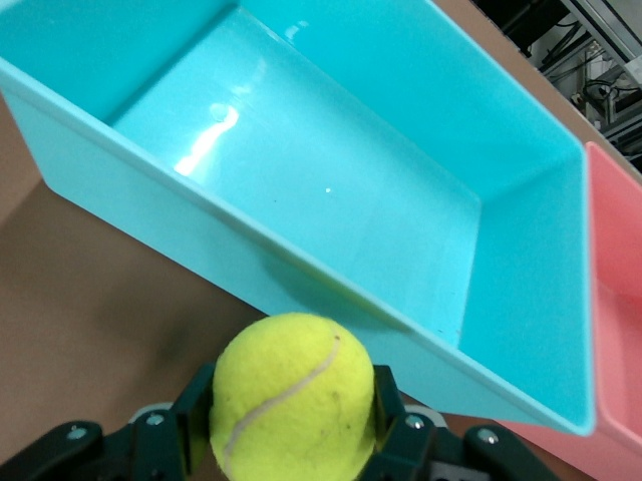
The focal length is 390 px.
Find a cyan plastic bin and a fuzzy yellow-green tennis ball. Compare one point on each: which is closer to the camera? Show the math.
Cyan plastic bin: at (333, 157), depth: about 31.7 cm
Fuzzy yellow-green tennis ball: at (291, 418), depth: about 12.1 cm
Depths: 12.1 < 31.7
Closer: fuzzy yellow-green tennis ball
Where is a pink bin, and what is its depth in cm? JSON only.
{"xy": [609, 455], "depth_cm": 25.4}
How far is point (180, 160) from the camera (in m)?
0.253
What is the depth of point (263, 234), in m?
0.149
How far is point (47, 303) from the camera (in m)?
0.191
